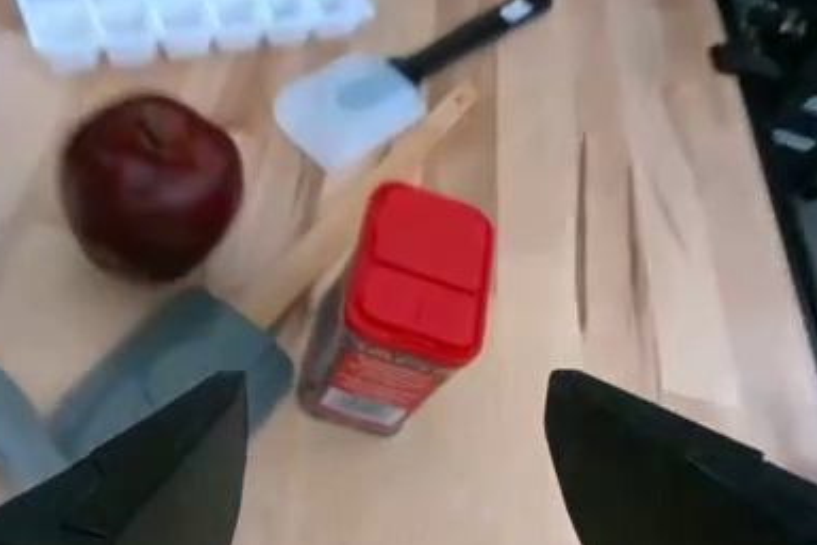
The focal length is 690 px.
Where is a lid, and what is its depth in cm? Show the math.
Location: (418, 301)
Edge pixels: (357, 258), (489, 291)
Size in the image = sqrt((489 - 357)**2 + (291 - 258)**2) = 136 px
Real size ~ 4.8 cm
Depth = focal length * real size / size in the image = 690 * 4.8 / 136 = 24.4 cm
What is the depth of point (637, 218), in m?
0.41
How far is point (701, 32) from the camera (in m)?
0.53
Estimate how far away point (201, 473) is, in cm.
8.0
